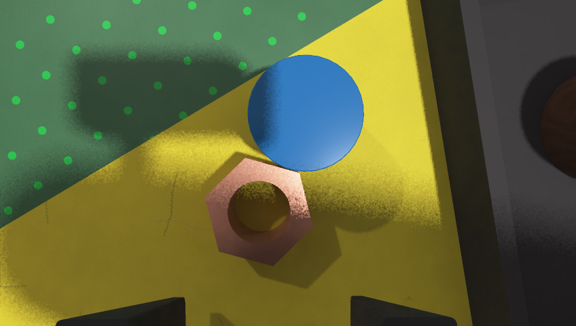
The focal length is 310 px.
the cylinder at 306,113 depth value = 0.108 metres
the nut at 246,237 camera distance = 0.128 metres
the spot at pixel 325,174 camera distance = 0.145 metres
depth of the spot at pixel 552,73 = 0.143 metres
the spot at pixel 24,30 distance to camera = 0.140 metres
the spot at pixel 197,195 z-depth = 0.143 metres
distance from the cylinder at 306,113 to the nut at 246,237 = 0.057 metres
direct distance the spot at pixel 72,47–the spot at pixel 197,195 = 0.087 metres
